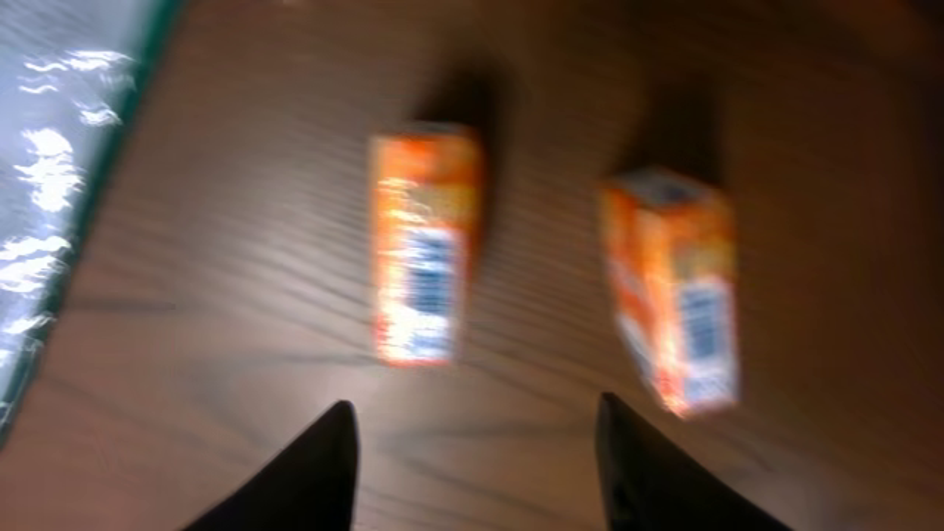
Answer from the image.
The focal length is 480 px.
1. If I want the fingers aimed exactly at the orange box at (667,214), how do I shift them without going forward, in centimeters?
right 6.0, up 2.5
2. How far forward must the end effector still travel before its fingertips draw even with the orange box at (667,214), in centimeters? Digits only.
6.6
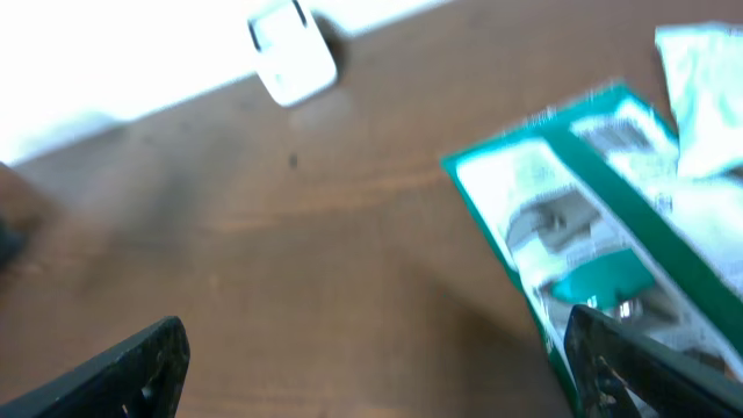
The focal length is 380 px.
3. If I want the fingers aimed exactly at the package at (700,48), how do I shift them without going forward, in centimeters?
right 20.1, up 6.5
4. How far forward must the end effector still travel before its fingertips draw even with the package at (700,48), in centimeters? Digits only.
17.6
